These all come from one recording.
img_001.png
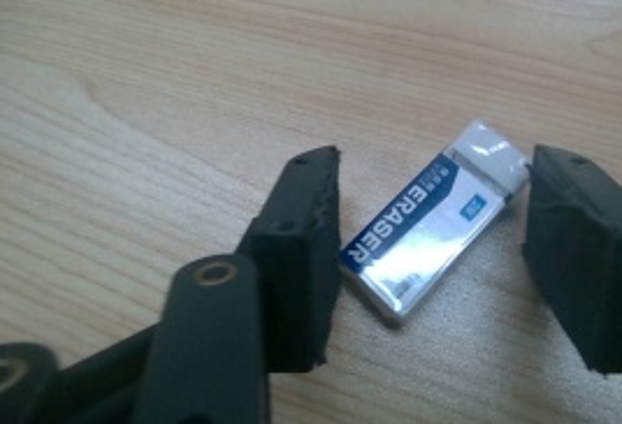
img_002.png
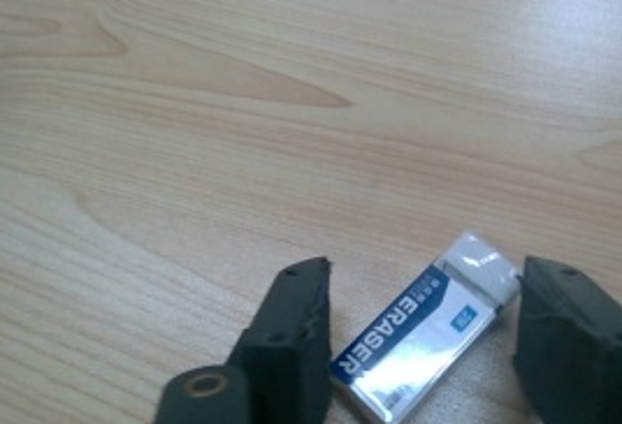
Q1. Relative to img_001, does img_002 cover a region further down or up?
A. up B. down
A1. A

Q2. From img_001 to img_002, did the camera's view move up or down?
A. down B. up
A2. B

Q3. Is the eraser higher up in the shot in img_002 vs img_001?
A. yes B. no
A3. B

